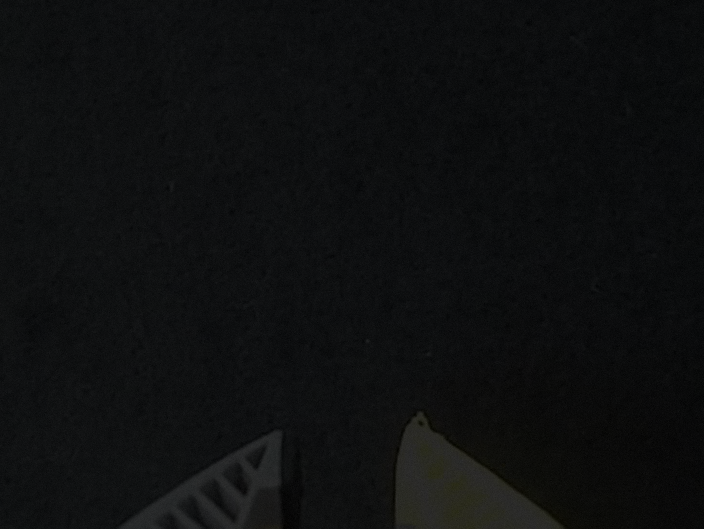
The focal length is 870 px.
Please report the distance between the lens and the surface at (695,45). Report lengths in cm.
It's roughly 16.0 cm from the lens.
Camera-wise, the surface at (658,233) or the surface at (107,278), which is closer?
The surface at (658,233).
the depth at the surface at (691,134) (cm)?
It's about 15.6 cm away.
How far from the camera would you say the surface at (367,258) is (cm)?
The depth is 17.0 cm.
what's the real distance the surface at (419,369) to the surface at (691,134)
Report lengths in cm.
~6.3 cm
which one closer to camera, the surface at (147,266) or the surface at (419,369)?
That's the surface at (419,369).
